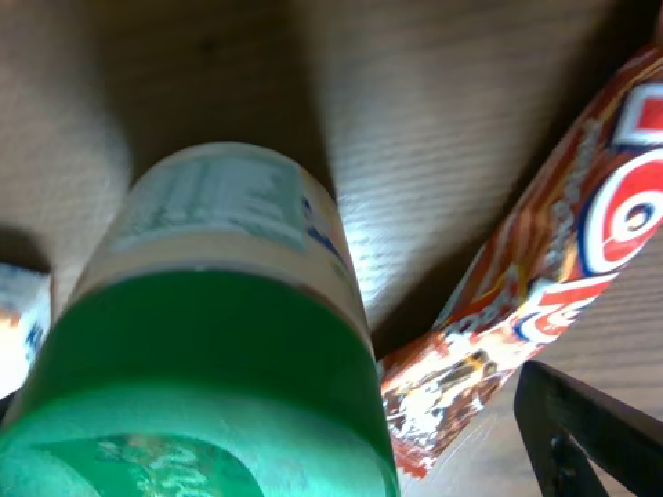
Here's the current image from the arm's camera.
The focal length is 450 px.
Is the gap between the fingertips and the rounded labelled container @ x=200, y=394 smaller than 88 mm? Yes
